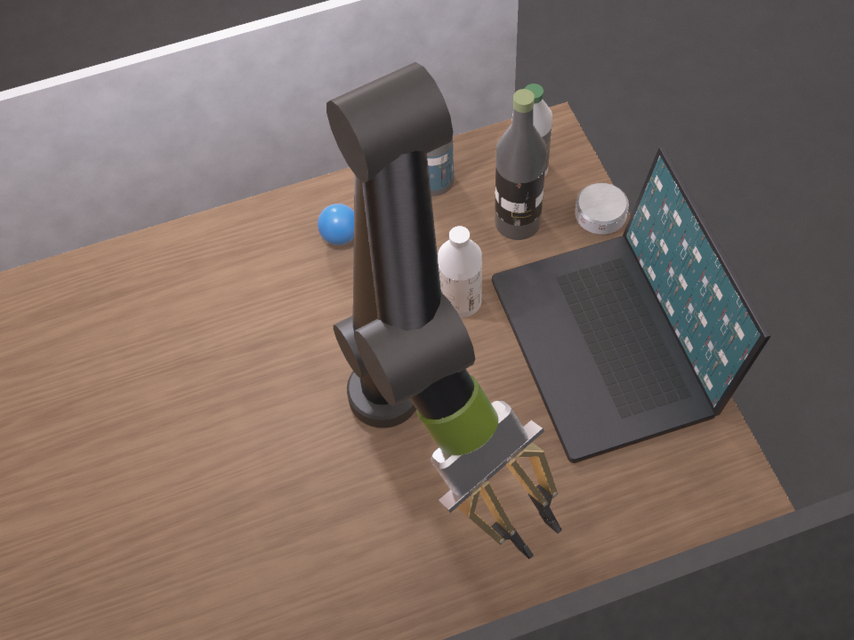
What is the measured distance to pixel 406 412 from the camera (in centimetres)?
174.0

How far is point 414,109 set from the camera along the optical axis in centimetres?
106.6

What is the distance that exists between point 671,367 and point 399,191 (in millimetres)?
818

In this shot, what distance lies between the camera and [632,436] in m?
1.724

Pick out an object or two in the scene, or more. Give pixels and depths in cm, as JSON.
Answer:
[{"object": "ball", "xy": [336, 224], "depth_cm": 188.2}, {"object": "can", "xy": [601, 208], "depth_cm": 191.1}]

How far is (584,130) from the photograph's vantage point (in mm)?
2861

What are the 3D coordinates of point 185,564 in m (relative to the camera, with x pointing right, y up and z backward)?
(-0.339, -0.344, -1.660)

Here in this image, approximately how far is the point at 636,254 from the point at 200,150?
0.871 m

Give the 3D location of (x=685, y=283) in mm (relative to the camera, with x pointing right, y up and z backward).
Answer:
(381, 54, -1743)

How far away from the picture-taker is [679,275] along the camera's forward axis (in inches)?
69.13

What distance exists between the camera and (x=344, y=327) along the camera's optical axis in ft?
5.244

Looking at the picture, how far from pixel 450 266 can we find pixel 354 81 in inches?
24.90

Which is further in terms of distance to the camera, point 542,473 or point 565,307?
point 565,307

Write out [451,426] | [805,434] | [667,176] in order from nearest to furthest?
[451,426] < [667,176] < [805,434]

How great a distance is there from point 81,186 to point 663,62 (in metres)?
1.503

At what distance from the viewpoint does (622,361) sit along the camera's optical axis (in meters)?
1.788

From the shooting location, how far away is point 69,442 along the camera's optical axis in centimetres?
176.6

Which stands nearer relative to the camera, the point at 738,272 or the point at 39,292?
the point at 39,292
